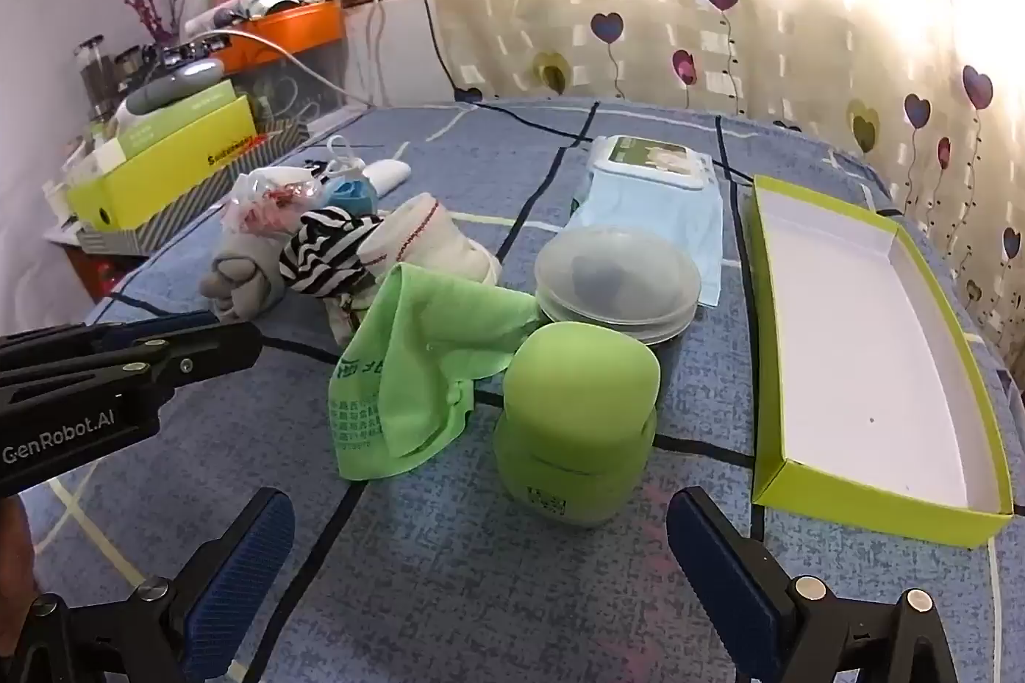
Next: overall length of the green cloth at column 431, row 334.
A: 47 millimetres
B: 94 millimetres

B

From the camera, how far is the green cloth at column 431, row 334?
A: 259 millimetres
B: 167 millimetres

B

